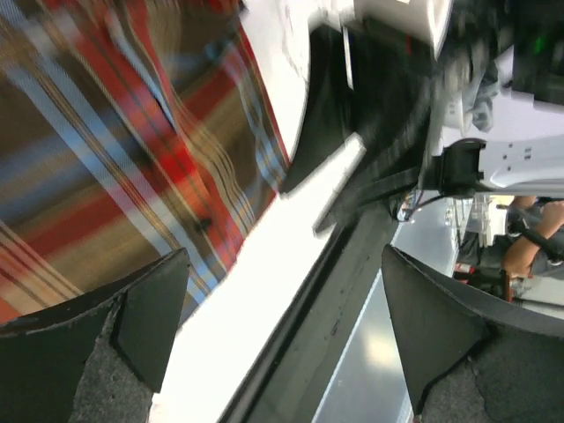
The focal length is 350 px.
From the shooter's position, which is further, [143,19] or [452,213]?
[452,213]

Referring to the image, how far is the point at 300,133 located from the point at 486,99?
591mm

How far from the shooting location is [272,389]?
360 millimetres

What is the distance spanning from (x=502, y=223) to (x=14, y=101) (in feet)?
5.588

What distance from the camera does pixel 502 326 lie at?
6.7cm

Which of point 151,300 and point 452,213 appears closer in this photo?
point 151,300

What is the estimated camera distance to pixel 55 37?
170 millimetres

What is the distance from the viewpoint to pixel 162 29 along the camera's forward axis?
222mm

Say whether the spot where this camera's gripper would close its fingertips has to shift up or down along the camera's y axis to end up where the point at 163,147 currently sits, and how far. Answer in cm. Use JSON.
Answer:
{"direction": "up", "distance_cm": 5.9}

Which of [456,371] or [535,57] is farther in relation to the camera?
[535,57]

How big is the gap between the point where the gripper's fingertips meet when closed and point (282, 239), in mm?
212

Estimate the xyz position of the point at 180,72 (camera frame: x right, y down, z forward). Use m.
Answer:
(-0.073, -0.096, 0.234)

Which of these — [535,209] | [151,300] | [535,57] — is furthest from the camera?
[535,209]

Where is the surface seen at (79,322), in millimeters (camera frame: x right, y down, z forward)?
(-44, 23, 72)

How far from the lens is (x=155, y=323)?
11.1cm

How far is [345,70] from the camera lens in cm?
21.8

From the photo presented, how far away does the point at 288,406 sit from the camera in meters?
0.382

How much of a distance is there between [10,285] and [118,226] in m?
0.056

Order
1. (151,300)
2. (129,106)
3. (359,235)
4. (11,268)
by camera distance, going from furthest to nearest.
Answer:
1. (359,235)
2. (129,106)
3. (11,268)
4. (151,300)

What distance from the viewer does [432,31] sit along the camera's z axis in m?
0.169

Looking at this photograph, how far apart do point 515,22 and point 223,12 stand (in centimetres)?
20.3

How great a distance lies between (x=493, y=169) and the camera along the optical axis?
51.1cm

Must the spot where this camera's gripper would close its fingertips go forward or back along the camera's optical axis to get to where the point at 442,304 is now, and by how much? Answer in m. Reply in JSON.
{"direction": "back", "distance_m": 0.060}

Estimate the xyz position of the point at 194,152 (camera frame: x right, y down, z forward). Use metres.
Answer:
(-0.063, -0.042, 0.236)

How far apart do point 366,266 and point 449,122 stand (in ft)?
0.940

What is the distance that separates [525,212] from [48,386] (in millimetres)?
1730

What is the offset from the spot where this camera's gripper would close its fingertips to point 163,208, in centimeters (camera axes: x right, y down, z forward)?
(-7.6, -2.1, 6.9)
